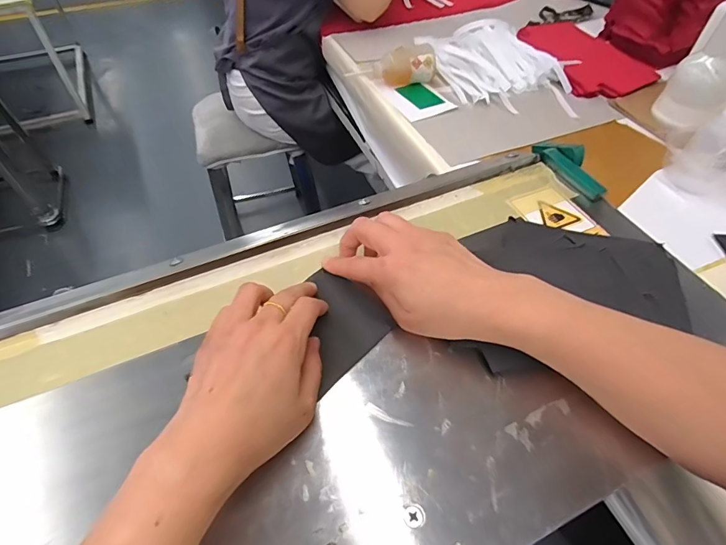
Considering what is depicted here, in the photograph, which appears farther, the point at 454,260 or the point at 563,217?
the point at 563,217

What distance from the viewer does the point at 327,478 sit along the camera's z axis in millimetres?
270

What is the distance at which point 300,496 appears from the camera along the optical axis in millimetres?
264

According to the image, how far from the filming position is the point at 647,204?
0.644m

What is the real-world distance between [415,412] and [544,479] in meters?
0.090

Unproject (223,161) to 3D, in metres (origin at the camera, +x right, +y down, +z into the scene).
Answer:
(-0.400, -0.318, 1.226)

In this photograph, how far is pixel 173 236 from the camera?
1.916 meters

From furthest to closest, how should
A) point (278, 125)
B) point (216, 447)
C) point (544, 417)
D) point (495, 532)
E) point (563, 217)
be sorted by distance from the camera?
point (278, 125) > point (563, 217) > point (544, 417) > point (495, 532) > point (216, 447)

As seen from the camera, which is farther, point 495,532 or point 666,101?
point 666,101

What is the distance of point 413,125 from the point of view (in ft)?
2.399

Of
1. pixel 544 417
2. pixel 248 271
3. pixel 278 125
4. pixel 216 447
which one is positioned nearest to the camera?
pixel 216 447

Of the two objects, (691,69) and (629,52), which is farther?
(629,52)

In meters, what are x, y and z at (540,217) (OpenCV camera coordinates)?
(0.172, -0.053, 0.414)

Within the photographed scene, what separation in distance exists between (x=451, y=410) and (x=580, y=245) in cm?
18.9

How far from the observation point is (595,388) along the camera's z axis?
0.280m

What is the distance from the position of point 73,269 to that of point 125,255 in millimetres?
196

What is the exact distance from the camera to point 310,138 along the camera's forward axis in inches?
45.78

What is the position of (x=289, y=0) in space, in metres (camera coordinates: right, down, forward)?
(-0.155, -0.573, 0.903)

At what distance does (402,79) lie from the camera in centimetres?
79.9

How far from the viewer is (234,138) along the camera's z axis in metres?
1.193

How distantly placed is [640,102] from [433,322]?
29.24 inches

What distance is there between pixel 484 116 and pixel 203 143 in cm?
79.6

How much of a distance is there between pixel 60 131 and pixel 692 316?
101.77 inches
